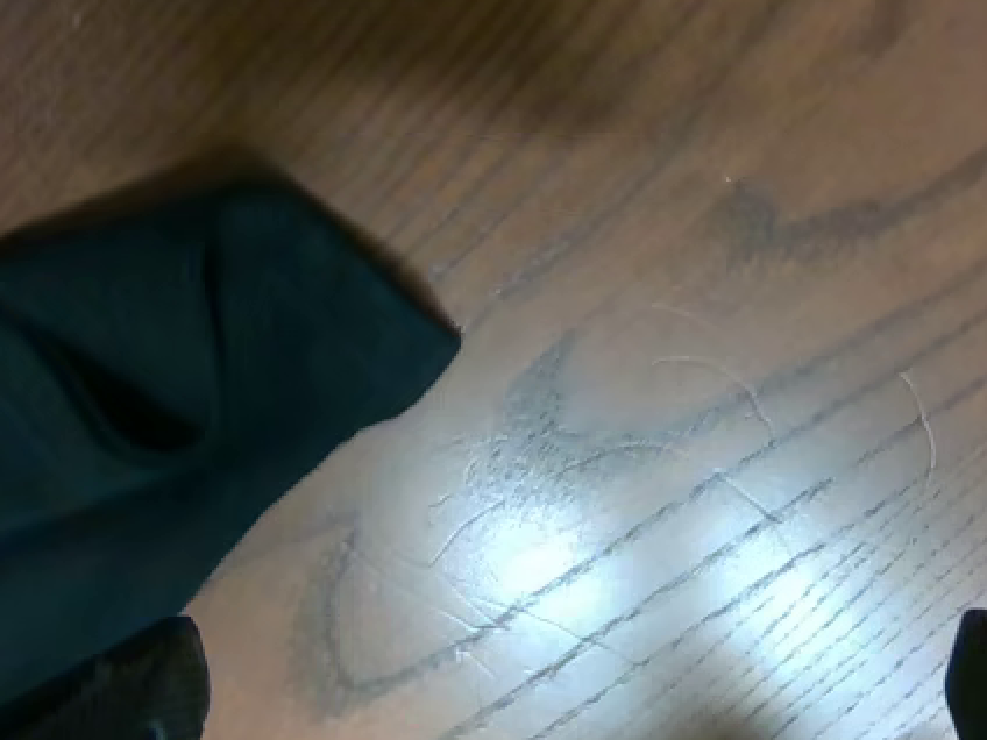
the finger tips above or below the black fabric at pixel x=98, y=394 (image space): below
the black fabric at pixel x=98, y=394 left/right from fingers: left: 11.7 centimetres
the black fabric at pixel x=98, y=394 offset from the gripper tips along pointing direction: 9.7 centimetres
